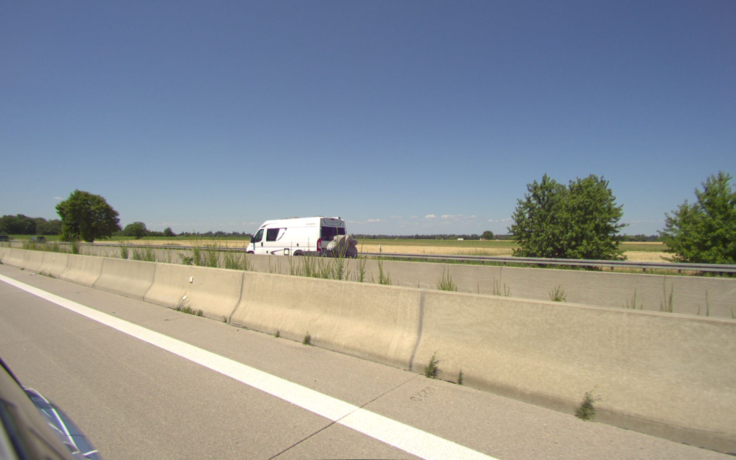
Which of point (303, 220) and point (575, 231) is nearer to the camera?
point (303, 220)

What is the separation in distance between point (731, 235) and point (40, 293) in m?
28.4

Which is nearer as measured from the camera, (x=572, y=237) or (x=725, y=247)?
(x=725, y=247)

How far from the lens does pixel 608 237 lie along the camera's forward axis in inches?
897

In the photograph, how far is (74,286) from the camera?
10954mm

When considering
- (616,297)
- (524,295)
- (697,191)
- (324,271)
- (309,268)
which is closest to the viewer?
(616,297)

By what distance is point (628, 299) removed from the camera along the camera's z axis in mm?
4818

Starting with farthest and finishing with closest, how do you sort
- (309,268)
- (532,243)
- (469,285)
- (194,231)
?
(532,243) → (194,231) → (309,268) → (469,285)

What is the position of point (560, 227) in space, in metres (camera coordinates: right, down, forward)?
(12.41, -0.07, 23.93)

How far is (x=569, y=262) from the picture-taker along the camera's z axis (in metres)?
20.4

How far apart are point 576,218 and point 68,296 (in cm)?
2505

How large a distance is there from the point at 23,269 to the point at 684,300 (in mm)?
22085

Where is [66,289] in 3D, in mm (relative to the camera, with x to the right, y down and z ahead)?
(-8044, 1623, 10410)

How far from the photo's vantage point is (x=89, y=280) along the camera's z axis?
36.4 ft

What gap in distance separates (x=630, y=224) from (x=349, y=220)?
18377 millimetres

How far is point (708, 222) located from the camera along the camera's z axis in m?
19.6

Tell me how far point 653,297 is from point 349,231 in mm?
12632

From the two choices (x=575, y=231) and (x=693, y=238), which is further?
(x=575, y=231)

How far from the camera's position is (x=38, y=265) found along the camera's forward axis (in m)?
15.4

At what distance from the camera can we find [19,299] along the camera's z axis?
8809mm

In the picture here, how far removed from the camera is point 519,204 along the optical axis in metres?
26.1

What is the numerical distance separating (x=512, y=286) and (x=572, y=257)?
66.8ft

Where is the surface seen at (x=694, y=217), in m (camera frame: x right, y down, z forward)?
(18.00, -0.59, 20.76)
